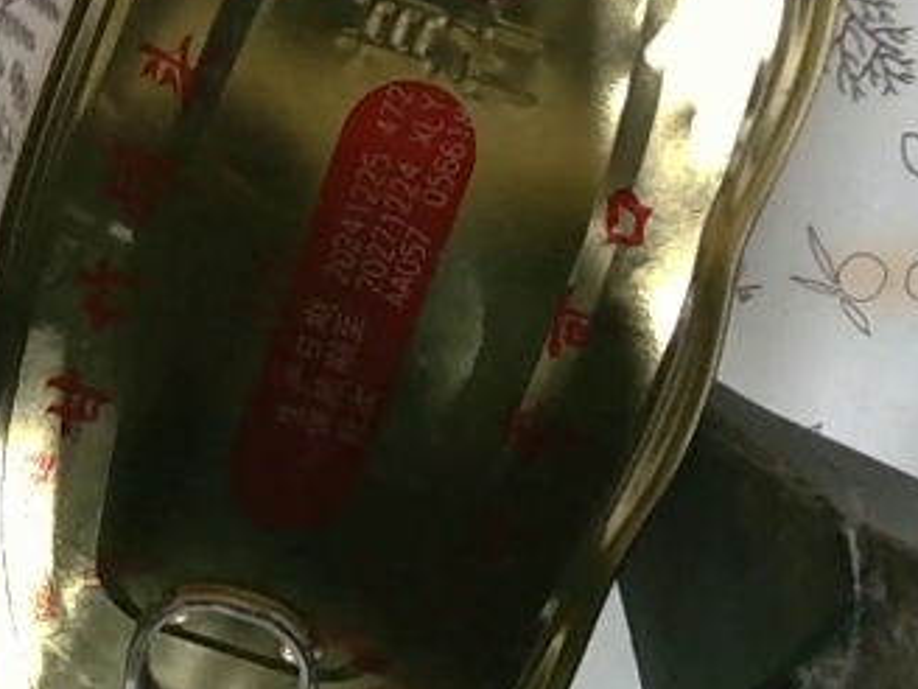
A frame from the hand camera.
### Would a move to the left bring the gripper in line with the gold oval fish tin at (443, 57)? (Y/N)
N.

